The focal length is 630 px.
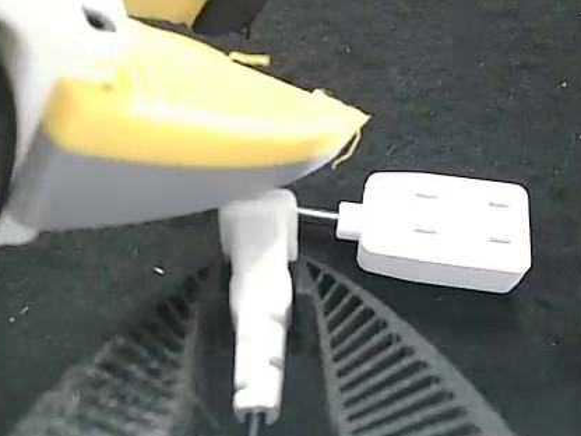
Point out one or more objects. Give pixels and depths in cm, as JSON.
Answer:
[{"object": "white plug", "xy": [259, 291], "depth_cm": 11.7}]

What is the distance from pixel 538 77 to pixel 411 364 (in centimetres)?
17.5

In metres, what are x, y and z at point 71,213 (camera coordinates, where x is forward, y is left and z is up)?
(0.092, 0.031, 0.001)

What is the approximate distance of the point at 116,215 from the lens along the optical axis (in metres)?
0.097

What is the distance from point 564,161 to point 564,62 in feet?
0.151

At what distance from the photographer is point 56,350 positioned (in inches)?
7.44

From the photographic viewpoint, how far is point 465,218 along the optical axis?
188mm

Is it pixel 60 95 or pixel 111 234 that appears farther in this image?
pixel 111 234

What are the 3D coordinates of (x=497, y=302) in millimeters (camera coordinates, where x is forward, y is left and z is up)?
(196, -64, -26)

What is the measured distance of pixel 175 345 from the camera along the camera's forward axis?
0.102 meters

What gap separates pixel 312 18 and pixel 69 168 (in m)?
0.181

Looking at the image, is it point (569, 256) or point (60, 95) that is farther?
point (569, 256)

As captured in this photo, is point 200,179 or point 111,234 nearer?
point 200,179

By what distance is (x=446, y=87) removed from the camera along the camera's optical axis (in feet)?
0.767

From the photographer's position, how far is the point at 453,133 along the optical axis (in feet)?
0.736

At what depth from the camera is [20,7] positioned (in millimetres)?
76

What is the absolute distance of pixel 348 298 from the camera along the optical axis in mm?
115
